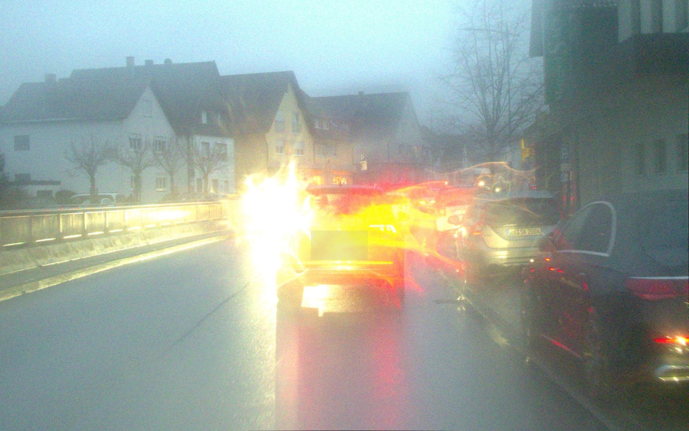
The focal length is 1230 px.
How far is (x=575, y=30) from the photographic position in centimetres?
3659

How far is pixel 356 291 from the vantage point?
16215 mm

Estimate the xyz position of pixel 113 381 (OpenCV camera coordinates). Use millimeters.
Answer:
(-1874, 1384, 10063)

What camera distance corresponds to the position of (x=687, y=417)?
769cm

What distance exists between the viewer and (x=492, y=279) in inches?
755

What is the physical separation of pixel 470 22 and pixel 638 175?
4.71 m

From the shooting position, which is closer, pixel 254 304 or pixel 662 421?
pixel 662 421

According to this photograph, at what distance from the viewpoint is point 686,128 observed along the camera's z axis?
2122cm

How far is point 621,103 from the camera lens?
29001mm

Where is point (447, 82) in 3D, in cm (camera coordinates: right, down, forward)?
(214, -260, 2503)

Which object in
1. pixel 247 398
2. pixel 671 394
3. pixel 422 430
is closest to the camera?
pixel 671 394

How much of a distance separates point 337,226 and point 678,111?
8299 millimetres

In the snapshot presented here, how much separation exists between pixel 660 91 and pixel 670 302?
1650 centimetres

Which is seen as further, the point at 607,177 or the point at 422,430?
the point at 607,177

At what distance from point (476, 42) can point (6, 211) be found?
1006cm

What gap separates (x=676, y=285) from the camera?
24.9 feet

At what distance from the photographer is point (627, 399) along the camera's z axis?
27.2ft

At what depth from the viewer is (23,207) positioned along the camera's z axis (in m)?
24.2

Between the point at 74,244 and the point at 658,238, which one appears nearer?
the point at 658,238

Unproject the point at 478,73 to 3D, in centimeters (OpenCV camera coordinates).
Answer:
(268, -269, 2425)

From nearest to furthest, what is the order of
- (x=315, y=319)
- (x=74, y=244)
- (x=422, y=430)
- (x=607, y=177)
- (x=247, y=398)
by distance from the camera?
(x=422, y=430)
(x=247, y=398)
(x=315, y=319)
(x=74, y=244)
(x=607, y=177)

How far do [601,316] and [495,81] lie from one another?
15.9 meters

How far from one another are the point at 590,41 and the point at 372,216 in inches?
842
